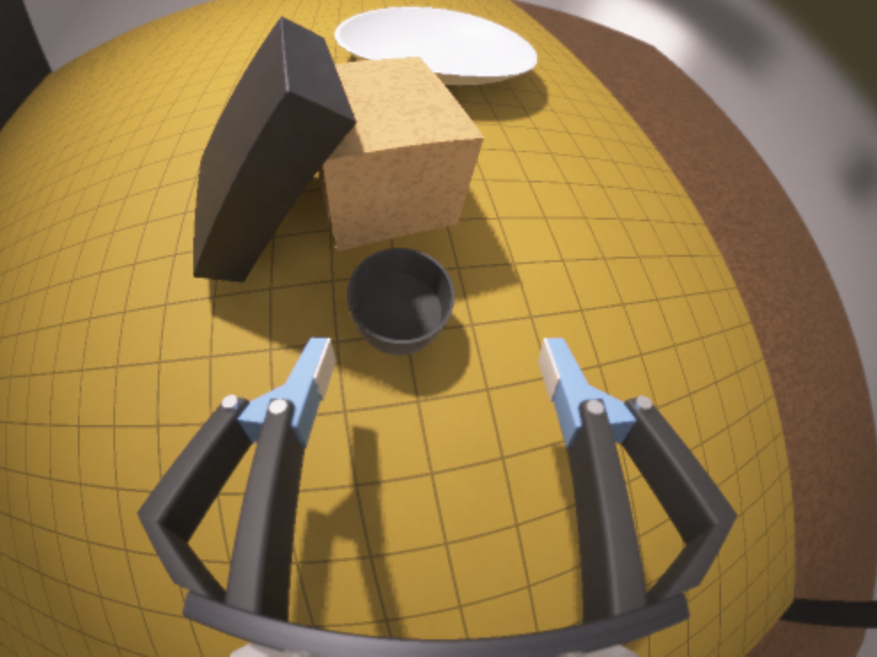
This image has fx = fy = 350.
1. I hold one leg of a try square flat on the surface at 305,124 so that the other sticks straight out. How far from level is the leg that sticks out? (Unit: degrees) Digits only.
0
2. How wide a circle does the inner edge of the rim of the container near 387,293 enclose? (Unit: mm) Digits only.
39
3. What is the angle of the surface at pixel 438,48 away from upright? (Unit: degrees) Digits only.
88
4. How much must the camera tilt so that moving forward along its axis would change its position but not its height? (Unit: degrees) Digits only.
67
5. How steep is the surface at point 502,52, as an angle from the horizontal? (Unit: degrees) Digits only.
36
